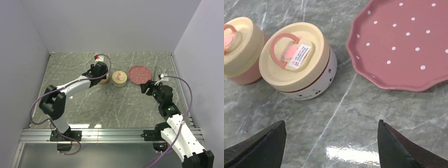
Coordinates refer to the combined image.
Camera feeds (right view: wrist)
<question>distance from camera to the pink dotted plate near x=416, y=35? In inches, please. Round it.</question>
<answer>Around 14 inches.</answer>
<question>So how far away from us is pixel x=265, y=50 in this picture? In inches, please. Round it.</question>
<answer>Around 15 inches.</answer>
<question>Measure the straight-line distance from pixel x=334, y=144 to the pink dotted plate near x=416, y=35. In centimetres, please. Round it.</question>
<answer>Around 21 centimetres.</answer>
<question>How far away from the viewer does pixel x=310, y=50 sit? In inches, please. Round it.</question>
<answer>Around 14 inches.</answer>
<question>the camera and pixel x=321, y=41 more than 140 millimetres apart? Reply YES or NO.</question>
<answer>YES.</answer>
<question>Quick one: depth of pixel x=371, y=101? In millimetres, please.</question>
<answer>Around 345 millimetres.</answer>
